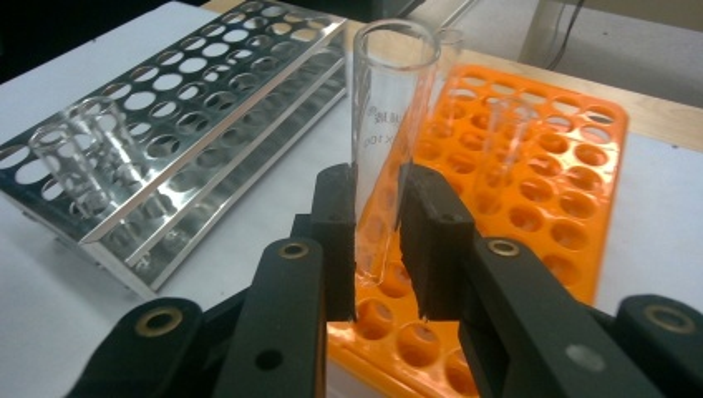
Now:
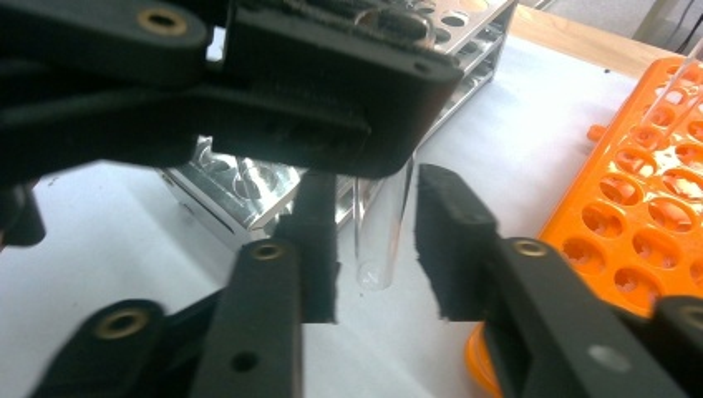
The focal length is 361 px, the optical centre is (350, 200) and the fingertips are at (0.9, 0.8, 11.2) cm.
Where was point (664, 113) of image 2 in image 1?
[456, 110]
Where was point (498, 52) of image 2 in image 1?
[345, 69]
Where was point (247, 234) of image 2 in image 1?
[81, 248]
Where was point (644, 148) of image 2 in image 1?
[436, 139]
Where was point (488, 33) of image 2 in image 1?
[329, 55]
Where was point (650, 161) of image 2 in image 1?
[440, 149]
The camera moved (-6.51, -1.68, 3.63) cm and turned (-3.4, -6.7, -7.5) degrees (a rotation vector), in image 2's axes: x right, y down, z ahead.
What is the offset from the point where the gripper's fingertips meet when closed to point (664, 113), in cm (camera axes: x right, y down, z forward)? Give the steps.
Same point in image 1: (456, 110)
Lens distortion: small
With the camera's turn undone = (456, 110) rotated by (3.4, 6.7, 7.5) degrees = (519, 101)
Parallax in x = 519 - 664 = -145 px
Pixels from centre = 519 - 350 = 169 px
Depth = (focal length * move right - pixels from centre * move ahead) / parallax = (361 * (-6.51) - 169 * 3.63) / (-145) = (-2350.11 - 613.47) / (-145) = -2963.58 / (-145) = 20.4 cm
Right of the camera ≈ 17.9 cm
Down from the camera ≈ -4.9 cm
Offset = (right, down, depth) - fingertips = (17.9, -4.9, 20.4) - (0.9, 0.8, 11.2) = (17.0, -5.7, 9.2) cm
If I closed now, would that point be between the fingertips? no
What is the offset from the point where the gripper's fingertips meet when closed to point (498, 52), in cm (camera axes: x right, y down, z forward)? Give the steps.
Same point in image 1: (345, 69)
Lens distortion: small
With the camera's turn undone = (345, 69) rotated by (3.4, 6.7, 7.5) degrees = (407, 46)
Parallax in x = 407 - 498 = -91 px
Pixels from centre = 407 - 350 = 57 px
Depth = (focal length * move right - pixels from centre * move ahead) / parallax = (361 * (-6.51) - 57 * 3.63) / (-91) = (-2350.11 - 206.91) / (-91) = -2557.02 / (-91) = 28.1 cm
Right of the camera = (x - centre x) * depth / focal length = (498 - 350) * 28.1 / 361 = 11.5 cm
Down from the camera = (y - centre y) * depth / focal length = (52 - 200) * 28.1 / 361 = -11.5 cm
Offset = (right, down, depth) - fingertips = (11.5, -11.5, 28.1) - (0.9, 0.8, 11.2) = (10.6, -12.3, 16.9) cm
If I closed now, would that point be between the fingertips? no
